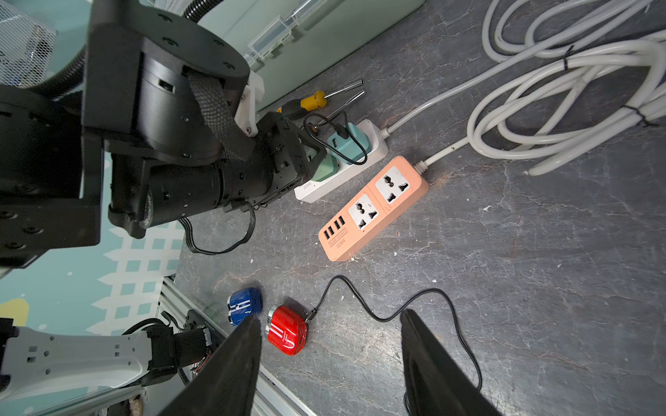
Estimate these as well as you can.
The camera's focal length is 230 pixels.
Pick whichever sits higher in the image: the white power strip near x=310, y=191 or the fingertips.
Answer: The white power strip near x=310, y=191 is higher in the image.
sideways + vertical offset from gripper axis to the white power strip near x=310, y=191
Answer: The gripper should go 2.9 cm to the left and 6.3 cm down.
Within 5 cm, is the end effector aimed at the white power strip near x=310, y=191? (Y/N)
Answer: N
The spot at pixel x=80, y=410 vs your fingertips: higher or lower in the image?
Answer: In the image, the spot at pixel x=80, y=410 appears lower than the fingertips.
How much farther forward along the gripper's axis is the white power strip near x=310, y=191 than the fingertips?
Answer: Looks like 27.3 cm.
